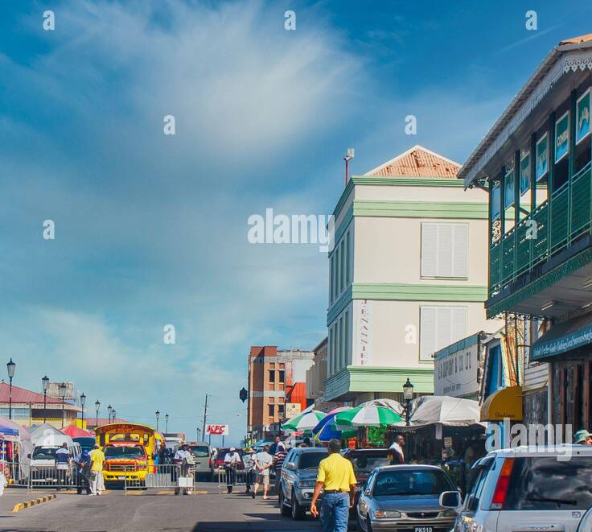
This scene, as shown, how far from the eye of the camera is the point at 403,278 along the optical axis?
57456mm

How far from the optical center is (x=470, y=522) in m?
11.2

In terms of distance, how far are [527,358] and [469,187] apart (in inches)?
185

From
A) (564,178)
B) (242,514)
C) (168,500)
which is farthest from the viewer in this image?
(168,500)

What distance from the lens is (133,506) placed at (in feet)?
121

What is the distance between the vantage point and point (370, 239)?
57.5m

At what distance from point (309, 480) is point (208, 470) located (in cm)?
5001

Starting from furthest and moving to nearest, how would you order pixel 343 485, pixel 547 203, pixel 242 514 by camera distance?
pixel 242 514 → pixel 547 203 → pixel 343 485

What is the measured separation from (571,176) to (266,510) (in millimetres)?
17384

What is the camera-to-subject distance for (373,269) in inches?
2266

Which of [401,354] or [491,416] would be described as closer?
[491,416]

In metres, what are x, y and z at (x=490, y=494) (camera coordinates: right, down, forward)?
(1.65, 1.93, 10.80)

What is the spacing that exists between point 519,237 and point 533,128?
6.99ft

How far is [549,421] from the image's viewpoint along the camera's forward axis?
2911cm

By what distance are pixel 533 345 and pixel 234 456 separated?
34.7 m

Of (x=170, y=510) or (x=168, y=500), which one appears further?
(x=168, y=500)

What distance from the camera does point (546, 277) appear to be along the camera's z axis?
73.1ft

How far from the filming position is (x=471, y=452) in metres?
36.9

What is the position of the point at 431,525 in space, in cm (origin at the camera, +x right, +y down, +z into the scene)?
(226, 432, 2125)

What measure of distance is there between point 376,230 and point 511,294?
32096 millimetres

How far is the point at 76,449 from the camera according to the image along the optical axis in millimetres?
70629

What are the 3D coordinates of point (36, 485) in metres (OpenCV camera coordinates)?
(-10.87, 9.21, 53.39)

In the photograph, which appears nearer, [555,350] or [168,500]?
[555,350]
